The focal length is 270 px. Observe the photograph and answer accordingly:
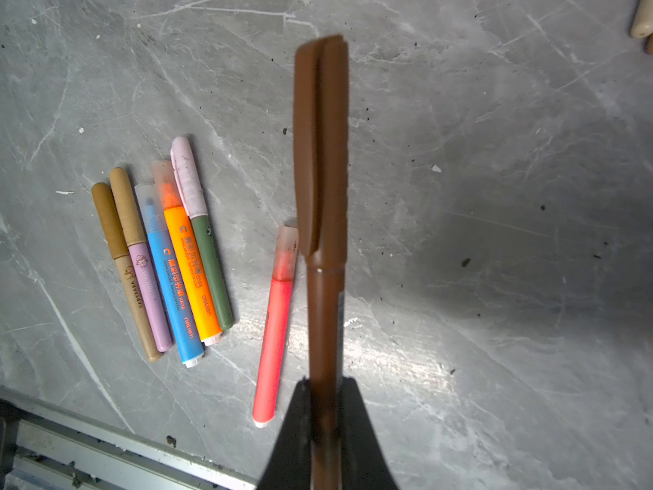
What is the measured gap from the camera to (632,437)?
0.169 meters

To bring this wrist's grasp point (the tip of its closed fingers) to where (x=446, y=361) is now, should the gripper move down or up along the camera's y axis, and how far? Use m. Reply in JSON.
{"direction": "down", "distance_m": 0.025}

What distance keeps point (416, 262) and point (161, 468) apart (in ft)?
0.823

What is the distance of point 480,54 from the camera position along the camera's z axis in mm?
175

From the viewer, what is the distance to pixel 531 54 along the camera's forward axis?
17.0cm

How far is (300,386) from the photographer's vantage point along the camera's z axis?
0.286 ft

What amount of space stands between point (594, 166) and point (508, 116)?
0.057 meters

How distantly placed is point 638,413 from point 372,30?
280 millimetres

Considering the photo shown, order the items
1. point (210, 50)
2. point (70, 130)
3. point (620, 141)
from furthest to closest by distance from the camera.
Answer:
point (70, 130)
point (210, 50)
point (620, 141)

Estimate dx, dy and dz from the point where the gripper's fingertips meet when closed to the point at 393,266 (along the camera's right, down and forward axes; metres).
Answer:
(0.048, -0.034, 0.093)

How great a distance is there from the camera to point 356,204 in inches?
7.52

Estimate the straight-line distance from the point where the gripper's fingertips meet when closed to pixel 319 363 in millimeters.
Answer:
22

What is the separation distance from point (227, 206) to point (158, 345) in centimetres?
11.3

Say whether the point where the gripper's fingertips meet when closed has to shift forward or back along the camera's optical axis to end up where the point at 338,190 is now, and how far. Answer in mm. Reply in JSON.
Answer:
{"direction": "back", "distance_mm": 26}

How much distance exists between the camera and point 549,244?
0.566 feet

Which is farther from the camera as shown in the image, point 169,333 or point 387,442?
point 169,333

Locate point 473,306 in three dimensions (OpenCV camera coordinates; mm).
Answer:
(95, 37, 181)

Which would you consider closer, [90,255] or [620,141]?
[620,141]

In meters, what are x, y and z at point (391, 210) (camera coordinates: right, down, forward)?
(0.045, -0.022, 0.187)

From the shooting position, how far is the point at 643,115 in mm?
162

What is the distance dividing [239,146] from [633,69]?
0.829 feet

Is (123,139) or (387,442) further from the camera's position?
(123,139)

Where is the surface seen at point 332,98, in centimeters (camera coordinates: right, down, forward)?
(0.2, -3.4, 6.6)

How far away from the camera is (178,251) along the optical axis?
0.199 meters

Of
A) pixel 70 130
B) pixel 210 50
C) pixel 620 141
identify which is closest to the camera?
pixel 620 141

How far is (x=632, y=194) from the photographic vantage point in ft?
0.539

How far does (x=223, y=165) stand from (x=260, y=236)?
0.193ft
